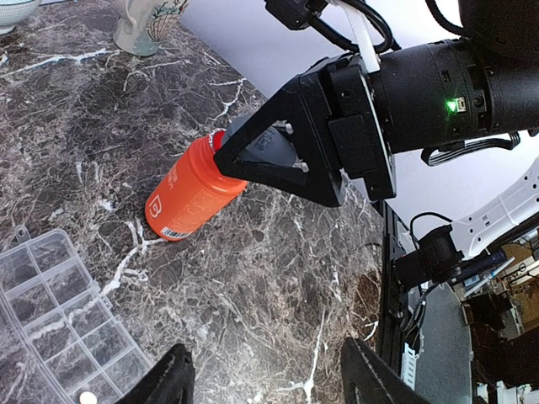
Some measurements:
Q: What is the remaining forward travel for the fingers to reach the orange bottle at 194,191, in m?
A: 0.124 meters
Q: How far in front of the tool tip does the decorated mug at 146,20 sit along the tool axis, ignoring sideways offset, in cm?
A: 30.8 centimeters
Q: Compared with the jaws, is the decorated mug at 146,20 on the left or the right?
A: left
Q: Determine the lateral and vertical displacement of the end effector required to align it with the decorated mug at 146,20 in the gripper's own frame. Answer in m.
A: left by 0.154 meters and up by 0.180 meters
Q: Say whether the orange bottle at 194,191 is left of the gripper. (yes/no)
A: yes
